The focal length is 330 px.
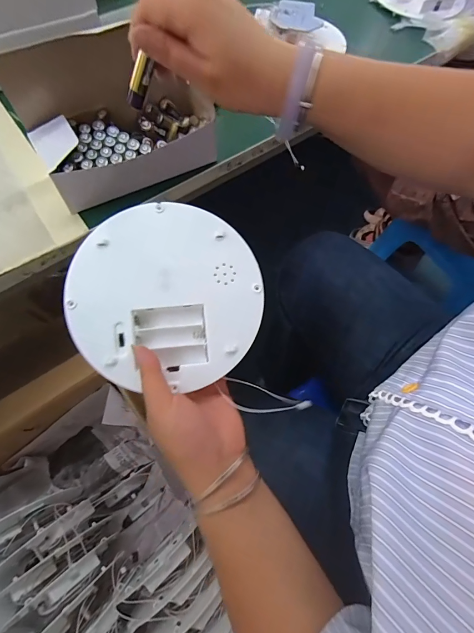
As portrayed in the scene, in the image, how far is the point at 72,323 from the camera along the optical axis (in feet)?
0.84

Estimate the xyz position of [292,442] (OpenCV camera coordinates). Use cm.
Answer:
(7.3, 16.5, 42.4)

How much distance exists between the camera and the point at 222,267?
0.891ft

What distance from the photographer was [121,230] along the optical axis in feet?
0.88

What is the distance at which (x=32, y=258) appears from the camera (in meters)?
0.33

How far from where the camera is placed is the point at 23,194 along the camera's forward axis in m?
0.36

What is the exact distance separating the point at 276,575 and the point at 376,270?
42.2cm

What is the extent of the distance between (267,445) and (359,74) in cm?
38.7

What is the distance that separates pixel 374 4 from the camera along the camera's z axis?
0.53 metres

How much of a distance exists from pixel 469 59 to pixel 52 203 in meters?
0.70

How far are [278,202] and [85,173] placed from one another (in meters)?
0.46

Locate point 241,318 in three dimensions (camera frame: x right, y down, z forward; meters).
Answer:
(0.004, 0.003, 0.267)

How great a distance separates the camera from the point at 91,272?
261 mm

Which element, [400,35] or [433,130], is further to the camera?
[400,35]

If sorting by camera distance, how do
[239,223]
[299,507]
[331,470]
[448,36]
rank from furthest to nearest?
[239,223]
[448,36]
[331,470]
[299,507]

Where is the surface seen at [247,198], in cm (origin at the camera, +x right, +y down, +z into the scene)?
(2.2, -24.2, 68.8)

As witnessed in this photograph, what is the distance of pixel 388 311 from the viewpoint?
1.552 feet

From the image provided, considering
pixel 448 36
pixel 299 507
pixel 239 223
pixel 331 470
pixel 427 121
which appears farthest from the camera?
pixel 239 223

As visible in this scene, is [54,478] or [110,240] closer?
[110,240]

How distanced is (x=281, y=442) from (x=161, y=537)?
0.842 feet

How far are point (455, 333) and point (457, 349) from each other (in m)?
0.01

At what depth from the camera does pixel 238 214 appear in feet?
2.29

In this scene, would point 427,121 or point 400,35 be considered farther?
point 400,35
